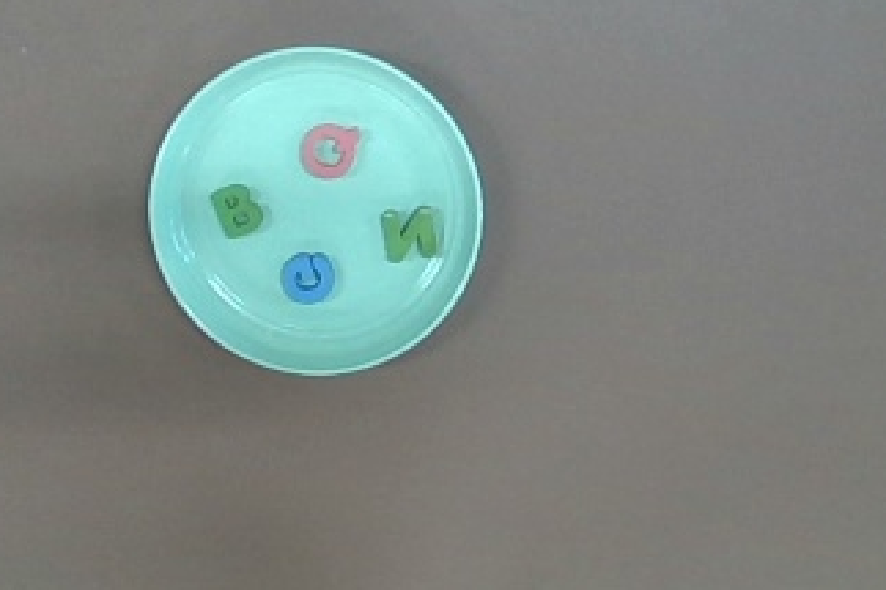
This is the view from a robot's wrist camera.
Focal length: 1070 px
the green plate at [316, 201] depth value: 64.9 cm.
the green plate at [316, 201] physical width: 19.7 cm.
